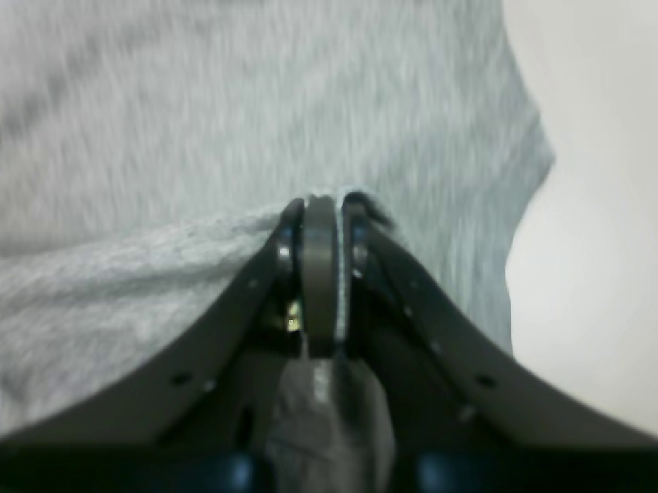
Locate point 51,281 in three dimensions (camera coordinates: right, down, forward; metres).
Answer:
(-0.117, 0.015, 0.167)

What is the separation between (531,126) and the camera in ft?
0.609

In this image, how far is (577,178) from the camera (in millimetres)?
185

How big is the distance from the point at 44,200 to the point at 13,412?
92mm

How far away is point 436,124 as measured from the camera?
17.6 cm

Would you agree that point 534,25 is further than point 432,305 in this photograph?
Yes

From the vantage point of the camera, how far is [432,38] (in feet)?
0.622

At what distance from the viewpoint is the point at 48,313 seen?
0.548ft

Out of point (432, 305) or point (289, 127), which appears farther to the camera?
point (289, 127)

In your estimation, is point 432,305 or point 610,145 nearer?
point 432,305

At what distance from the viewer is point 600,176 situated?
0.185 m

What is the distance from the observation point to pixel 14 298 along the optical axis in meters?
0.167

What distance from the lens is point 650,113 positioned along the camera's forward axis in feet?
0.621

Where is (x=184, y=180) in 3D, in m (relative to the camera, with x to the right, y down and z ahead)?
(-0.067, -0.031, 0.181)

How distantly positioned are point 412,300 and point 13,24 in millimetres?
254

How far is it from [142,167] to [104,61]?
0.063 metres

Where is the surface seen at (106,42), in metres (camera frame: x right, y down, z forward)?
(-0.113, -0.105, 0.200)

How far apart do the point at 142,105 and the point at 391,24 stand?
0.133 metres

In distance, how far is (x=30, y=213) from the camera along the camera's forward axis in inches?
7.05

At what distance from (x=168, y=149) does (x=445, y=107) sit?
0.135 meters
